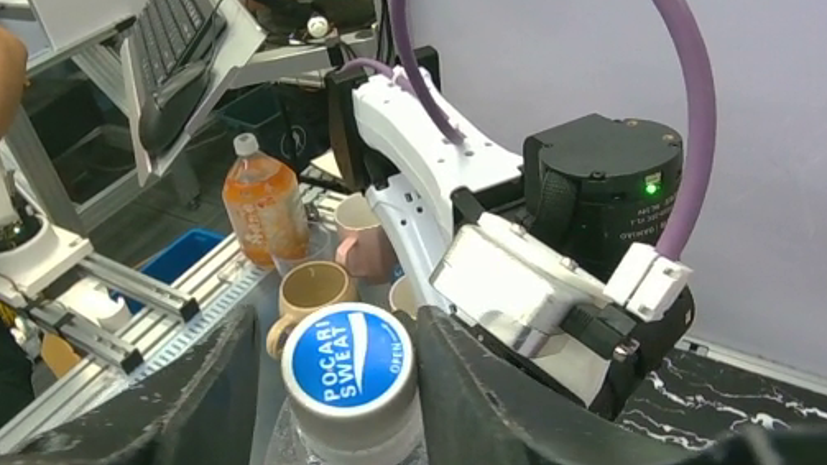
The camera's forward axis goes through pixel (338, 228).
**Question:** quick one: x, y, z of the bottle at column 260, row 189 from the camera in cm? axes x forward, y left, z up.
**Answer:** (87.5, 10.6, 5.3)

